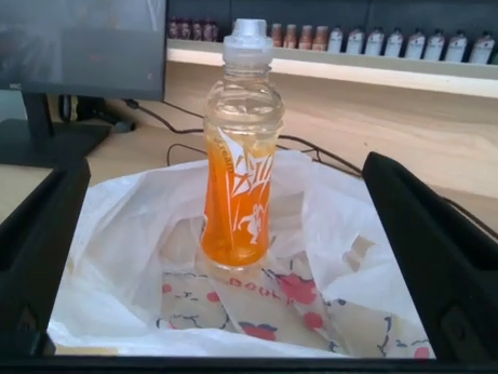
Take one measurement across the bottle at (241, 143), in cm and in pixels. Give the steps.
True size ≈ 22.0 cm
Edges: (228, 268), (254, 20)
Apparent size = sqrt((254 - 228)^2 + (268 - 20)^2) = 249 px
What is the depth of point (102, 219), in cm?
30.9
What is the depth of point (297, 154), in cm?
38.8
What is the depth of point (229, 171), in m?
0.294
